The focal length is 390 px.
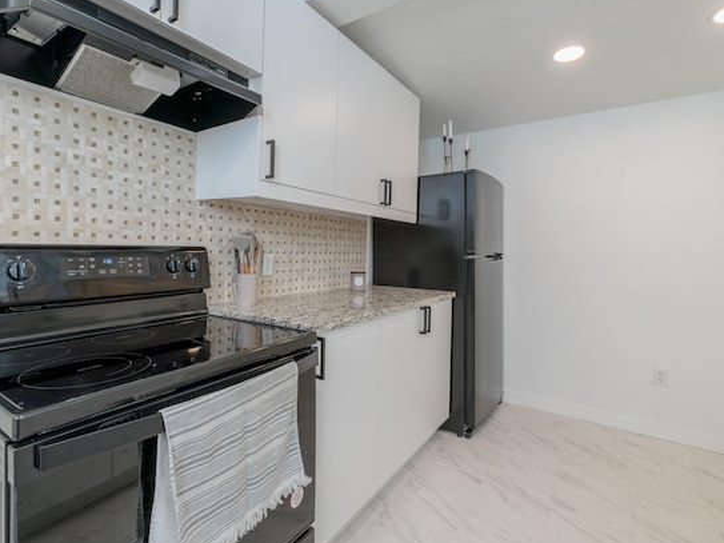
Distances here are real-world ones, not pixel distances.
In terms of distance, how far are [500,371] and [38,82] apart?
2978 mm

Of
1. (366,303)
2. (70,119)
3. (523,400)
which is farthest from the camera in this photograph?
(523,400)

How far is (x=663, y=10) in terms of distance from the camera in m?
1.64

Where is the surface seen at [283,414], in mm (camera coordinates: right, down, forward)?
(-204, 367, 1005)

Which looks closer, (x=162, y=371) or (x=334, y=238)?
(x=162, y=371)

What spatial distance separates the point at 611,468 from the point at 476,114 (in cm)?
228

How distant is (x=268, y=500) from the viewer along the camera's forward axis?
960 millimetres

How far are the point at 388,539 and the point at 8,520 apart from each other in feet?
4.47

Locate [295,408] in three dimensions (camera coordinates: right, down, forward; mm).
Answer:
(-183, 371, 1059)

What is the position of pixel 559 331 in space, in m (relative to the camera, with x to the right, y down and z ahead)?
(1.39, 0.42, 2.88)

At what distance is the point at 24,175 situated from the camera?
1.03m

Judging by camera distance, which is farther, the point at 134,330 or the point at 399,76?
the point at 399,76

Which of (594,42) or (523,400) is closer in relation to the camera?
(594,42)

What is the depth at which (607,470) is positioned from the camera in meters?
2.16

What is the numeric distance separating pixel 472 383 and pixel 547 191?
150 centimetres

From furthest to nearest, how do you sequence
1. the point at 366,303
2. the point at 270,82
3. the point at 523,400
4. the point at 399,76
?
1. the point at 523,400
2. the point at 399,76
3. the point at 366,303
4. the point at 270,82

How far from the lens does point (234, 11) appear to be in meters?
1.20

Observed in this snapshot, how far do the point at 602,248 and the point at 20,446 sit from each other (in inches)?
120

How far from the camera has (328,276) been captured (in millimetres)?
2315

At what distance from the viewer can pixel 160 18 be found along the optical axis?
3.22 ft

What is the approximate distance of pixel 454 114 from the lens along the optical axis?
9.09ft

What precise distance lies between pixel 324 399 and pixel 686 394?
245cm

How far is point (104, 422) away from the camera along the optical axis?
0.63 meters
